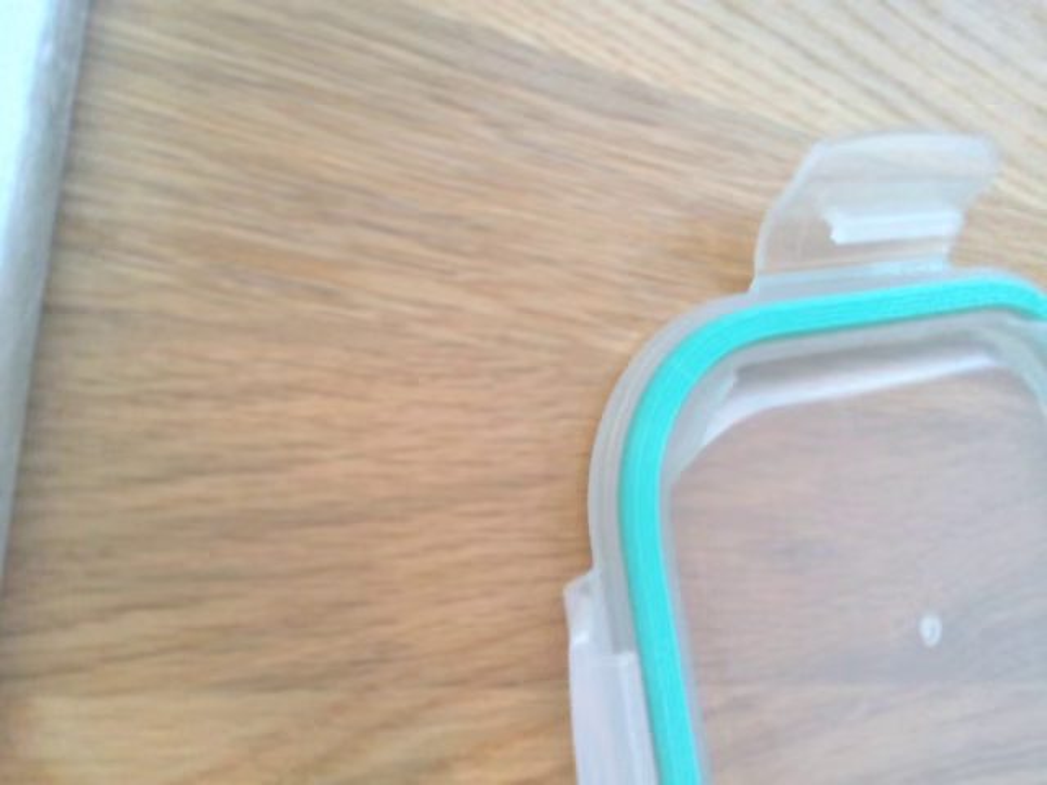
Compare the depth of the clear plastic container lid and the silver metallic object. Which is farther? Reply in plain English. From the camera's viewpoint, the farther of the clear plastic container lid and the silver metallic object is the clear plastic container lid.
